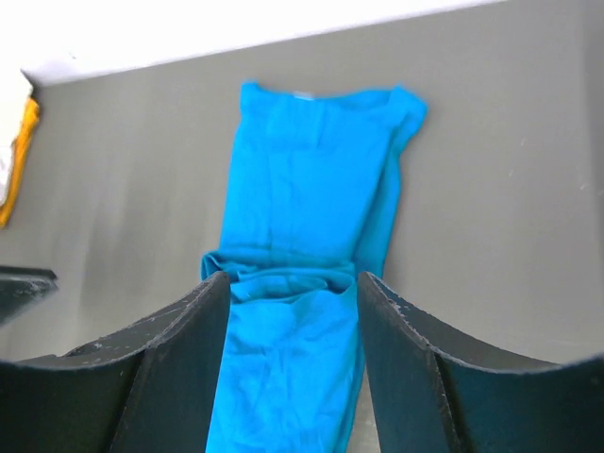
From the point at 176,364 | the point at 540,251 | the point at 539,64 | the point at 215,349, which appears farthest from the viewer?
the point at 539,64

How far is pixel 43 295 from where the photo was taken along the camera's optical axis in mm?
302

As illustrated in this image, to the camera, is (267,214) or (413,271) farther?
(267,214)

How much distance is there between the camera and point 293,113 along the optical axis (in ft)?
1.194

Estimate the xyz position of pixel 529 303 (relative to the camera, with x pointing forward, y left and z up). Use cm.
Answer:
(27.6, -17.2, -5.6)

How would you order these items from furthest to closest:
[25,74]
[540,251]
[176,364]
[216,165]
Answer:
[25,74] > [216,165] > [540,251] > [176,364]

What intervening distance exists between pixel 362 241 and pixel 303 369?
116 millimetres

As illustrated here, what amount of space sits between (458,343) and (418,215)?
25.3cm

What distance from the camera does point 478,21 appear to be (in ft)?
1.135

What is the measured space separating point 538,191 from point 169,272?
1.168 feet

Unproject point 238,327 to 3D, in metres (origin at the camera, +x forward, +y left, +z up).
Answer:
(0.316, 0.054, -0.083)

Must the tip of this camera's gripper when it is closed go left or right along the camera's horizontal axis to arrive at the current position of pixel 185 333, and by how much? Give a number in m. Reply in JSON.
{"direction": "left", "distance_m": 0.024}

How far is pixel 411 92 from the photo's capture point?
347mm

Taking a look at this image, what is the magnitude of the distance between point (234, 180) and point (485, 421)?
0.340 m

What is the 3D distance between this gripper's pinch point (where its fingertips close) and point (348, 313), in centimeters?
14.5

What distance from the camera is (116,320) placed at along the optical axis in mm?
406

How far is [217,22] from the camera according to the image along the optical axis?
1.354 ft

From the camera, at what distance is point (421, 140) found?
337mm

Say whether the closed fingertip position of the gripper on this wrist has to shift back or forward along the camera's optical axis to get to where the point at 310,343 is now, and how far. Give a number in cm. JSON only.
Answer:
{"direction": "forward", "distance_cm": 14.7}

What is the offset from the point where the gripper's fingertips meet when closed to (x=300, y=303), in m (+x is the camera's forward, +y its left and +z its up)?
(0.148, -0.003, -0.039)

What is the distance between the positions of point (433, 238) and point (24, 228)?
52.5 centimetres

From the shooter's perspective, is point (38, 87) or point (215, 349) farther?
point (38, 87)

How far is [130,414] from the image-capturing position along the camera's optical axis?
0.061 meters

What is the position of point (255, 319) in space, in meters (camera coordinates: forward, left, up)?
(0.306, 0.039, -0.074)

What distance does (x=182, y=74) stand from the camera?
46.6 centimetres

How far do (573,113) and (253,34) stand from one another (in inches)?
13.05
